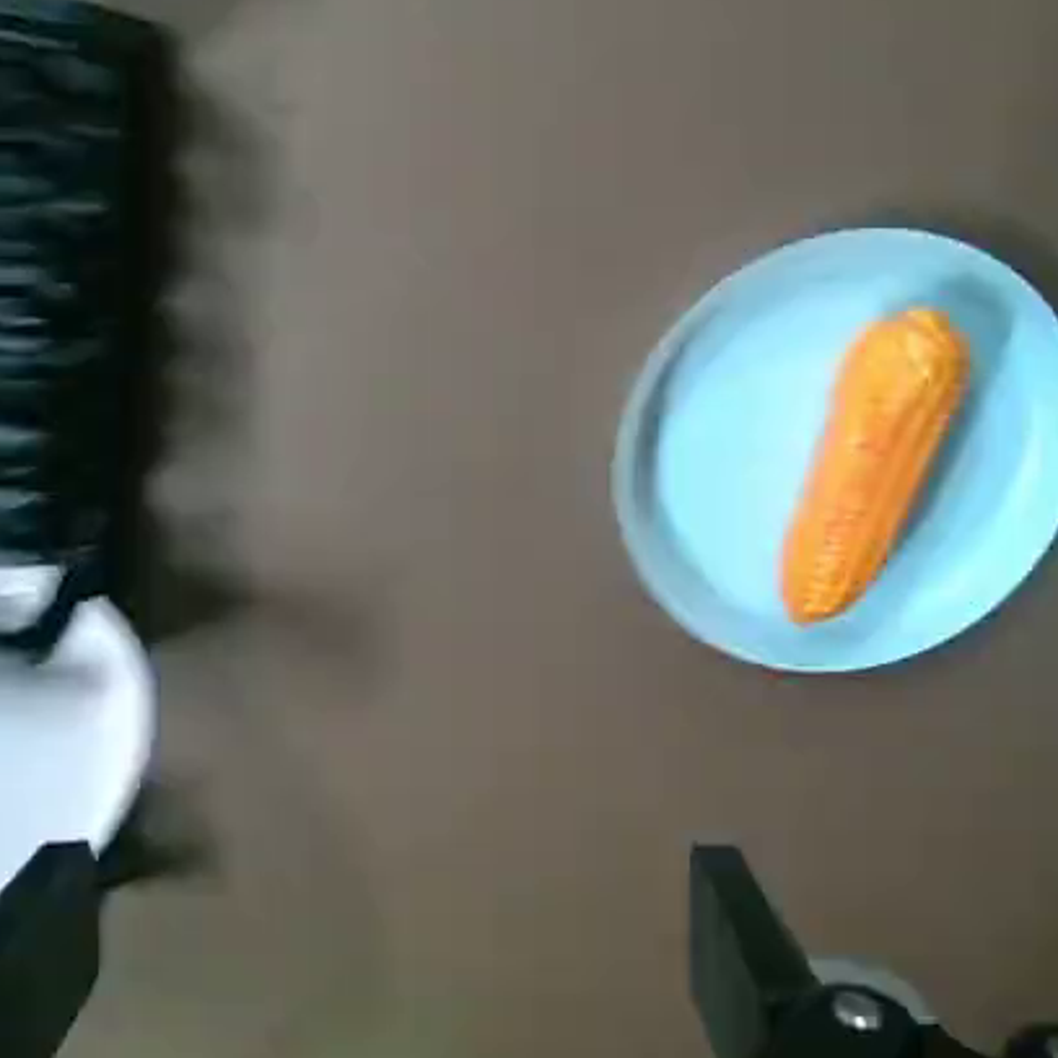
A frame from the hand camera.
1. If an object sitting exactly at the photo's centre swapped places with the orange corn cob at (898, 392), which way would the orange corn cob at (898, 392) move, left or right?
left
2. Swinging the camera to the left, is the orange corn cob at (898, 392) lost from view earlier or later than the middle of the current shot?
earlier
